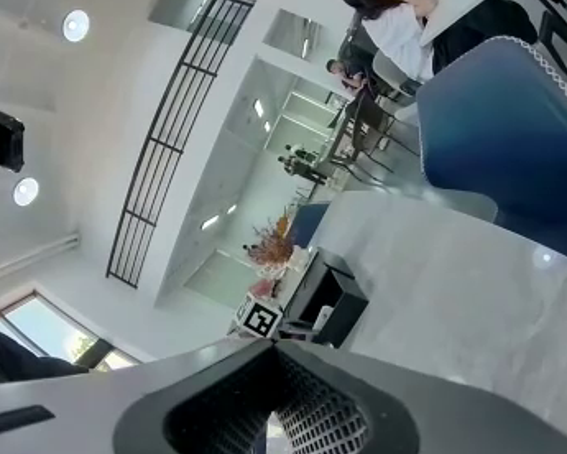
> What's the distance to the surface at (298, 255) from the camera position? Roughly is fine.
3 ft
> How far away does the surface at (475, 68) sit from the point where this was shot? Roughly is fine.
1 ft
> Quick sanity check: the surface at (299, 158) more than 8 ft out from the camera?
yes
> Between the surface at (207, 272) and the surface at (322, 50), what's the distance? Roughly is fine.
17 ft
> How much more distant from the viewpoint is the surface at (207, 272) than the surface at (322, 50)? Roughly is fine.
5 ft
